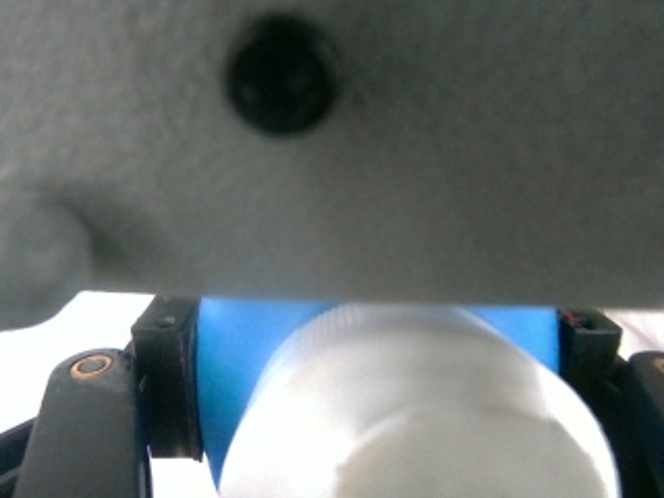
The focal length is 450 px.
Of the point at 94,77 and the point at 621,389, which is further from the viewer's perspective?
the point at 621,389

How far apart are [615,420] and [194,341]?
2.65 inches

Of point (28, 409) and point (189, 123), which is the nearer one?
point (189, 123)

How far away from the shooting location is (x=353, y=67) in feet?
0.11

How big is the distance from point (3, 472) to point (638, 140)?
0.284 feet

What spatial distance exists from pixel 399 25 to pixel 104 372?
63 millimetres

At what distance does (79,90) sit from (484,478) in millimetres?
53

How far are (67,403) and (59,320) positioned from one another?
10.88 inches

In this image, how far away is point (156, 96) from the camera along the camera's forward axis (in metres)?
0.03

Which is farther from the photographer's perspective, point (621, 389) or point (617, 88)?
point (621, 389)

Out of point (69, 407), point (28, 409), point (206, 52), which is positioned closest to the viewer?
point (206, 52)

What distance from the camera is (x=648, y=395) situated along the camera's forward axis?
6.4cm

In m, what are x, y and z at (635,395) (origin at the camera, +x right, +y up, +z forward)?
(0.044, -0.021, 0.067)

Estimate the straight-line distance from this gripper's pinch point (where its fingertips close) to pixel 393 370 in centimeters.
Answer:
6.0

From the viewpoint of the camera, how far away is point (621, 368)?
0.07m

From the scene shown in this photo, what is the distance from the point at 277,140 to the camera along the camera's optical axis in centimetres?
3.5

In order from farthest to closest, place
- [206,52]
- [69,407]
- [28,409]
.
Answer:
1. [28,409]
2. [69,407]
3. [206,52]

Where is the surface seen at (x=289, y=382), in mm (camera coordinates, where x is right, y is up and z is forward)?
(-6, -17, 58)

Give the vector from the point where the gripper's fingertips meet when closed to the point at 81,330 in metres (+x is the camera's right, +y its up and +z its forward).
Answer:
(-0.172, -0.048, 0.180)

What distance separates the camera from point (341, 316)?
0.06m

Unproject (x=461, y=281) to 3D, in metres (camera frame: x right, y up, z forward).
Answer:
(0.012, -0.003, 0.043)

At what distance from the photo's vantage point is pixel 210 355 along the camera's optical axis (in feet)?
0.24

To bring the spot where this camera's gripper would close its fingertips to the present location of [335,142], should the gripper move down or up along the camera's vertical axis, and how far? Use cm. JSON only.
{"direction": "up", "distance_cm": 1.6}

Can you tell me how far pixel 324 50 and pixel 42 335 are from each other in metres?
0.33

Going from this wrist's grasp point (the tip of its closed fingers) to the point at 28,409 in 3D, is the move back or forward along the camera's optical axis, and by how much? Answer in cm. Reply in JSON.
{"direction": "forward", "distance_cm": 18.2}

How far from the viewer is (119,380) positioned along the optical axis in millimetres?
65

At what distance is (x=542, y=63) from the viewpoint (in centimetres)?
3.3
